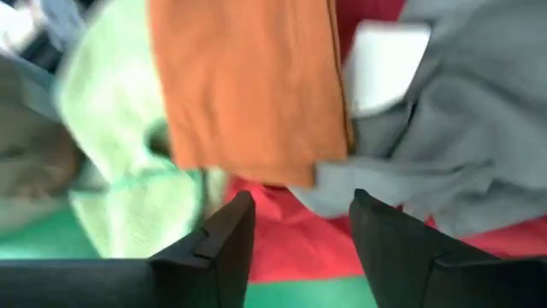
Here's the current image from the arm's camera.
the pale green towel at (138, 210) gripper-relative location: Left by 12.1 cm; down by 5.9 cm; forward by 9.6 cm.
